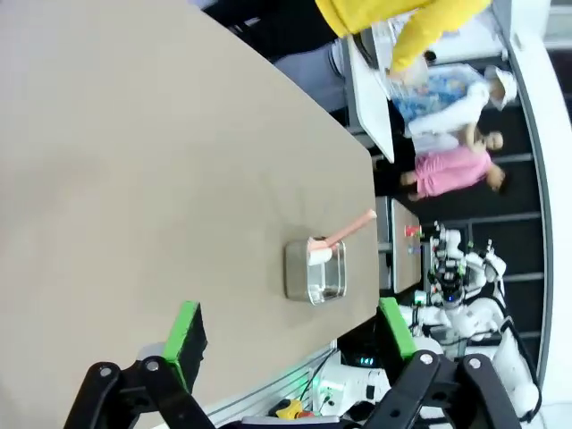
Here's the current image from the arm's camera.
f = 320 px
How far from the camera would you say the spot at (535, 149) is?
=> 347.9 cm
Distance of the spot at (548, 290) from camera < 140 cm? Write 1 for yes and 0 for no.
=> 0
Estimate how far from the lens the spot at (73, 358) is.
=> 24.2 cm
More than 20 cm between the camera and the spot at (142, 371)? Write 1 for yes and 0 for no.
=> 0
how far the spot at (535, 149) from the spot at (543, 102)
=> 71.4 cm
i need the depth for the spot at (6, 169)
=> 20.5 cm
